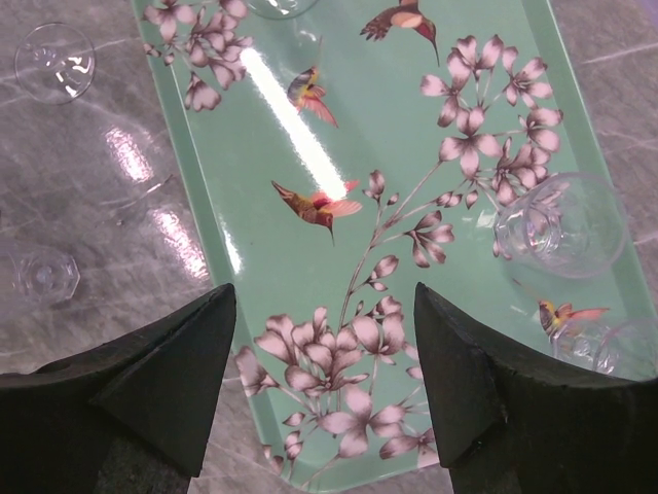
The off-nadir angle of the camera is 4°.
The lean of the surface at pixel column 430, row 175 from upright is 90°.
